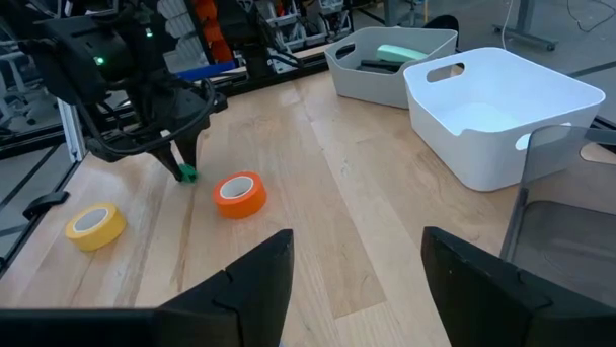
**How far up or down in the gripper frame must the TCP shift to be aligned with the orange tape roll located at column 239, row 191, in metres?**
0.097 down

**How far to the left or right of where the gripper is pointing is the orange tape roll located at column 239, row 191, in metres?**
0.117 left

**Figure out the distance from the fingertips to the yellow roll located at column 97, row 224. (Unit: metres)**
0.402

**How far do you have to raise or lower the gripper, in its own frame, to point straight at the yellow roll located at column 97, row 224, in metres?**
0.129 down

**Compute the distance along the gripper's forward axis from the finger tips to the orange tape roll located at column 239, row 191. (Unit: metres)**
0.282

